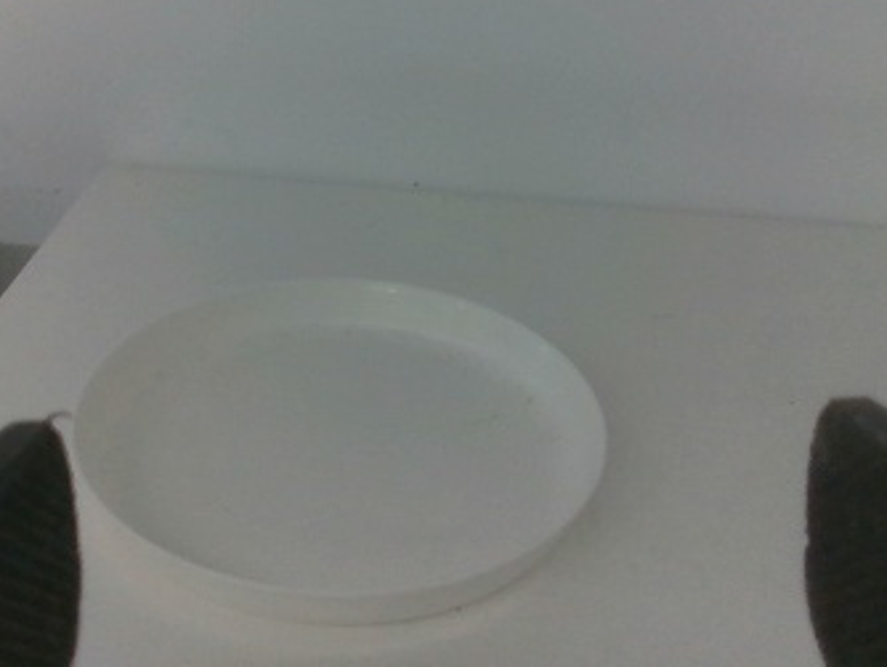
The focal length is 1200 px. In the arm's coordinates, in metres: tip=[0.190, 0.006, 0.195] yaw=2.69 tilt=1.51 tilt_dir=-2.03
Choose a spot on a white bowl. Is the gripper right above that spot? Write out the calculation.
White bowl: at (338, 442)
Where the gripper would land: below the picture
Error right in the picture ≈ -0.013 m
Error up in the picture ≈ 0.259 m
Picture right, in the arm's axes = (cos(yaw), sin(yaw)) = (cos(2.69), sin(2.69)) = (-0.900, 0.436)
Picture up, in the arm's axes = (-sin(yaw), cos(yaw)) = (-0.436, -0.900)
Move = error right * picture right + error up * picture up = -0.013 * (-0.900, 0.436) + 0.259 * (-0.436, -0.900) = (-0.101, -0.239) m
New position = tip + move = (0.190, 0.006) + (-0.101, -0.239) = (0.089, -0.233) m
Length of the move = sqrt((-0.101)^2 + (-0.239)^2) = 0.259 m
Lined up (within 0.02 m)? 0.259 >= 0.02, so no
